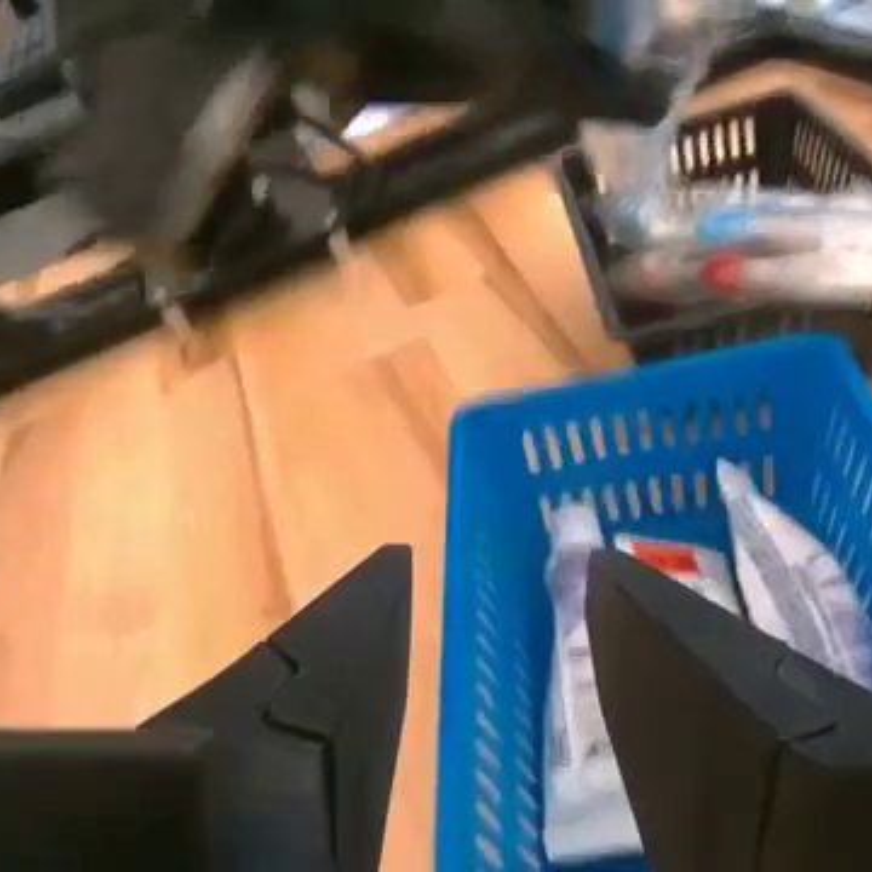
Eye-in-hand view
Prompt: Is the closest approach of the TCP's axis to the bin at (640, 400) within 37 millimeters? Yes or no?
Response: No.

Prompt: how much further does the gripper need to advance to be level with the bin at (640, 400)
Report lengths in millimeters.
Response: ~128 millimeters.

